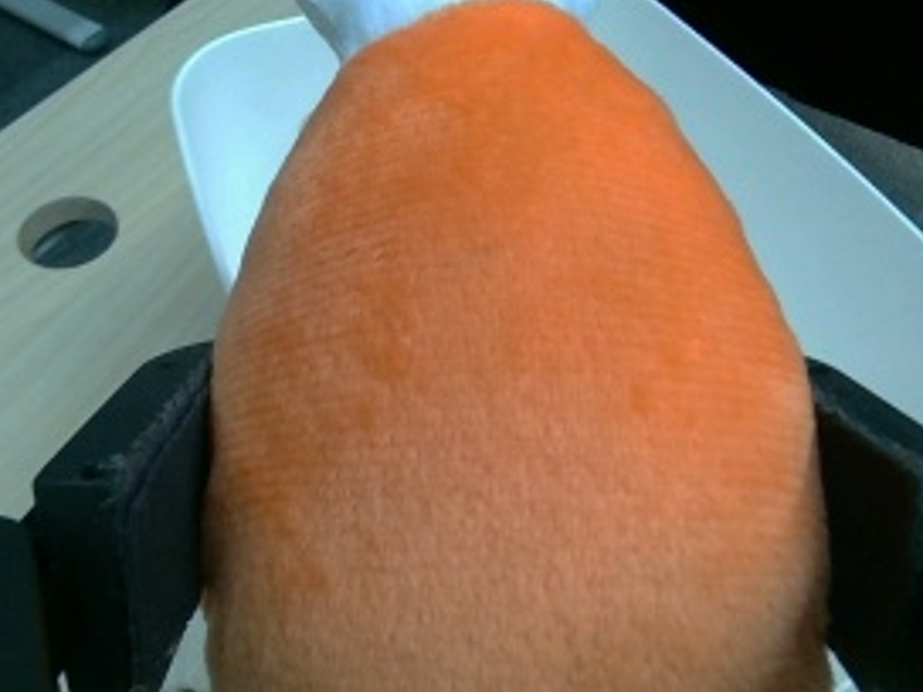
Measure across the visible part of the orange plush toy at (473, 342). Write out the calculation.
Real size ≈ 6.1 cm
Edge pixels: (218, 342), (792, 342)
Size in pixels = 792 − 218 = 574 px
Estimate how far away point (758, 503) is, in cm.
6.7
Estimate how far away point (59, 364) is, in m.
0.335
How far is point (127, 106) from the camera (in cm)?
42.8
